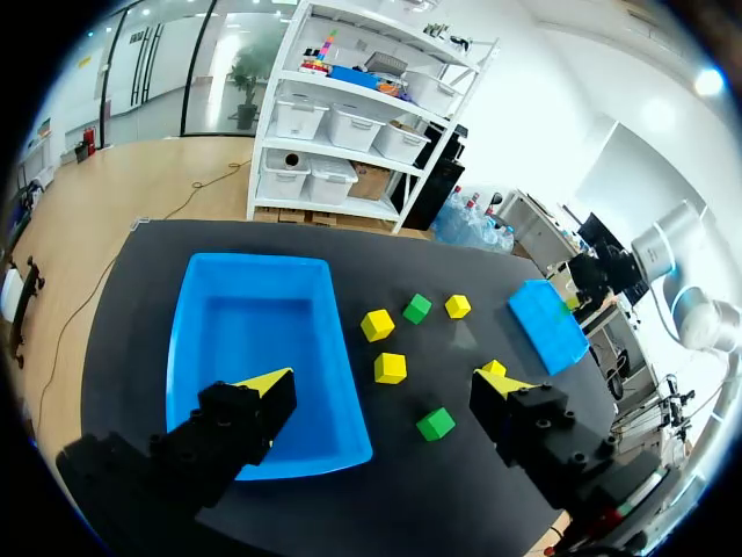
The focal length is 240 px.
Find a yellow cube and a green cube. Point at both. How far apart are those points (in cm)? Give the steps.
Yellow cube: pixel (390, 368), depth ~ 27.9 cm
Green cube: pixel (436, 424), depth ~ 24.7 cm
Offset in the image plane ~ 8.3 cm
Depth offset = 27.9 - 24.7 = 3.2 cm
Straight-line distance = sqrt(offset in the image plane**2 + depth offset**2) = sqrt(8.3**2 + 3.2**2) = 8.9 cm
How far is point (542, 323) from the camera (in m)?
0.453
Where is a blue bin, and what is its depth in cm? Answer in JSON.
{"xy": [554, 333], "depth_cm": 42.4}
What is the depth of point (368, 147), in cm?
131.0
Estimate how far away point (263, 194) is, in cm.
133.4
